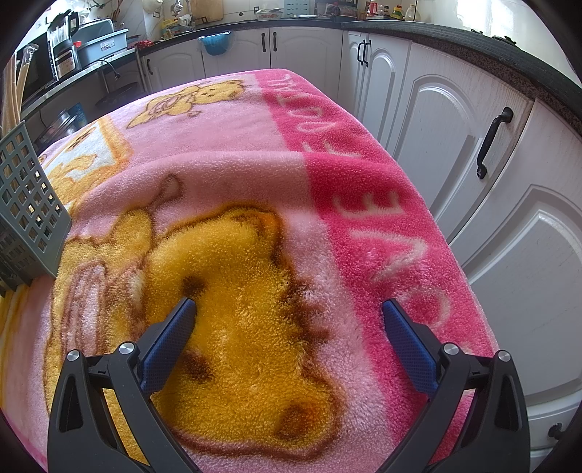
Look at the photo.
Weighing the surface at 371,277 against the surface at 278,138 for camera distance, the nearer is the surface at 371,277.
Weighing the surface at 252,53 against the surface at 263,226 for camera distance, the nearer is the surface at 263,226.
Weighing the surface at 139,270 against the surface at 239,132 for camera distance, the nearer is the surface at 139,270.
The distance from the camera to the surface at 215,266 comes out to 11.6 cm.
The segment joining the surface at 239,132 and the surface at 278,138 has a length of 4.4 cm.
